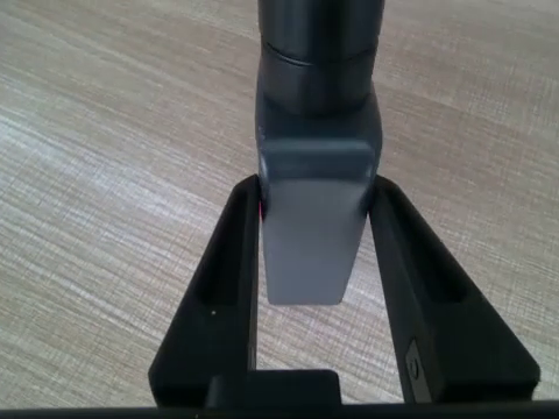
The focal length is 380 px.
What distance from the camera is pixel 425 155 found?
230mm

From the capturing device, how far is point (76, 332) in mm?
193

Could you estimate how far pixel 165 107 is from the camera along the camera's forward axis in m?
0.244

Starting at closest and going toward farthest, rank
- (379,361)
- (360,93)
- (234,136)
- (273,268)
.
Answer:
(360,93) → (273,268) → (379,361) → (234,136)

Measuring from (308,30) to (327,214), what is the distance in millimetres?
53

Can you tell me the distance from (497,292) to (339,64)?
0.560 ft

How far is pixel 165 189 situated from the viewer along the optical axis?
8.75 inches

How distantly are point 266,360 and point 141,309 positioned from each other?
69 millimetres

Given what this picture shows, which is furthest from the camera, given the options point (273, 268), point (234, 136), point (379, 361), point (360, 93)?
point (234, 136)

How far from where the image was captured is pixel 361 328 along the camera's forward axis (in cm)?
19.2

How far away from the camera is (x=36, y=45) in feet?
0.870

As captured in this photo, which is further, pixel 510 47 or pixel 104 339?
pixel 510 47

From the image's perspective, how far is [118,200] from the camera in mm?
220

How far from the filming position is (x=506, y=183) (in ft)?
0.730

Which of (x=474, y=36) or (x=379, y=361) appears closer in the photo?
(x=379, y=361)

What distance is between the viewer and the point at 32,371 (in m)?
0.187

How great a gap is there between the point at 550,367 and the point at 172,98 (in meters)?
0.258

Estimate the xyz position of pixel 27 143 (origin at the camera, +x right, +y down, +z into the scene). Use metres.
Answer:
(-0.156, -0.041, 0.235)

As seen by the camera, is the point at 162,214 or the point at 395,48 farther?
the point at 395,48

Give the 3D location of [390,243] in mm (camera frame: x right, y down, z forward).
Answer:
(28, 9, 97)

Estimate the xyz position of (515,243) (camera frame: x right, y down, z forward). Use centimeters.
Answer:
(13.0, 1.9, 20.8)

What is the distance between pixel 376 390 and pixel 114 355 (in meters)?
0.129

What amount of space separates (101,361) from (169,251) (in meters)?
0.062
